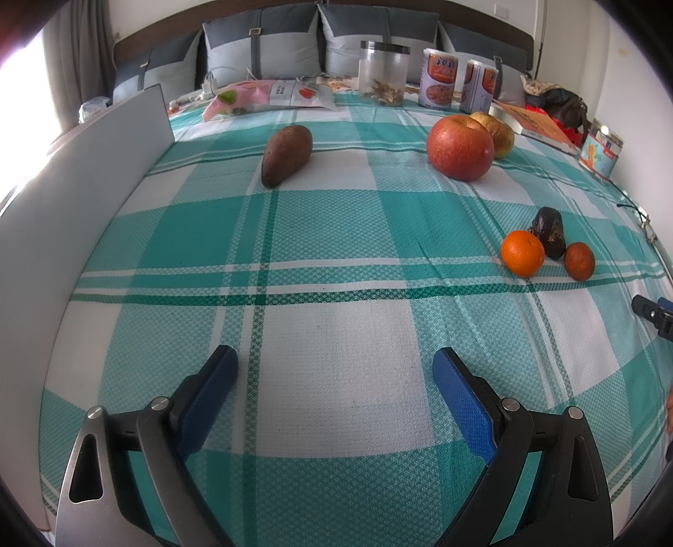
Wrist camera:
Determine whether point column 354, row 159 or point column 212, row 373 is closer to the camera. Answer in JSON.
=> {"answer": "point column 212, row 373"}
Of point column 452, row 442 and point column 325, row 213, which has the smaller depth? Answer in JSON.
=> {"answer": "point column 452, row 442"}
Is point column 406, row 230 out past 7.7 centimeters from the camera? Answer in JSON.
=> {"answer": true}
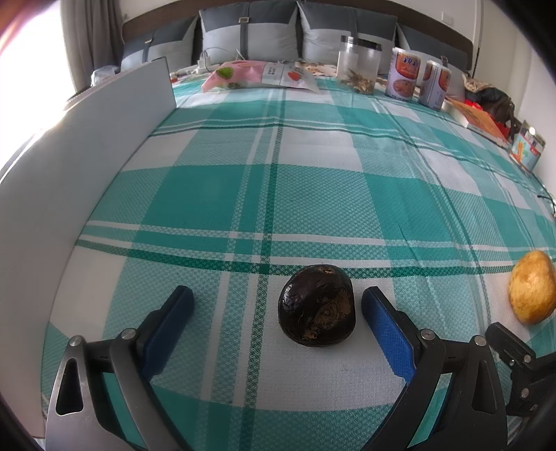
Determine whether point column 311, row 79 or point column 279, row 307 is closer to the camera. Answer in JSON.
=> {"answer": "point column 279, row 307"}
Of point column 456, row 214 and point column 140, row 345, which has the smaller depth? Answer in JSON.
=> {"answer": "point column 140, row 345"}
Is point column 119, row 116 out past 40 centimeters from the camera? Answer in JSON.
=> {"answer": false}
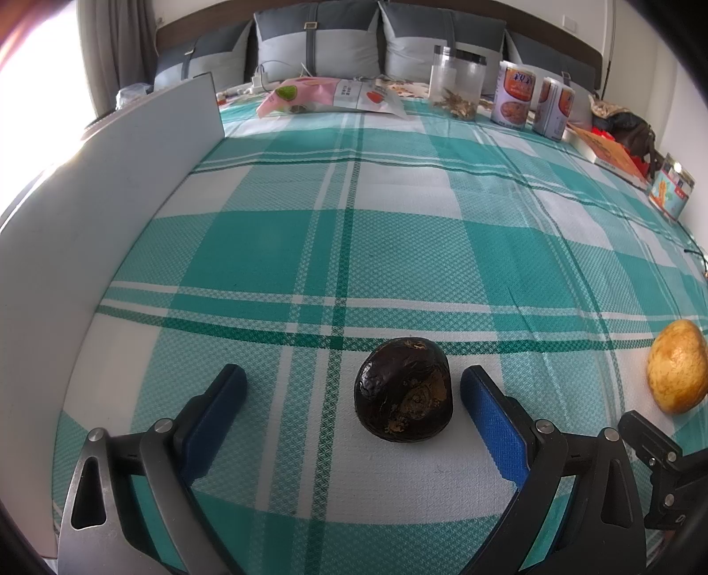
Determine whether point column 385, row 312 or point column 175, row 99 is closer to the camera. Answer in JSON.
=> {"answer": "point column 385, row 312"}
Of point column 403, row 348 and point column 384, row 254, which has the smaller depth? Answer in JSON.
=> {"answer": "point column 403, row 348"}
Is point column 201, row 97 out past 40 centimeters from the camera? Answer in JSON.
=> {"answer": false}
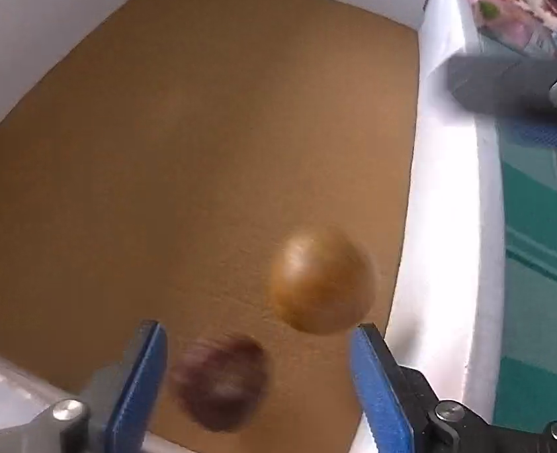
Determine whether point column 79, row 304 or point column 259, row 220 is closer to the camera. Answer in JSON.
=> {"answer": "point column 79, row 304"}
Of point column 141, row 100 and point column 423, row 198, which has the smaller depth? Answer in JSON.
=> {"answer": "point column 423, row 198"}
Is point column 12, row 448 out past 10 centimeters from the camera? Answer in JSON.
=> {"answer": false}
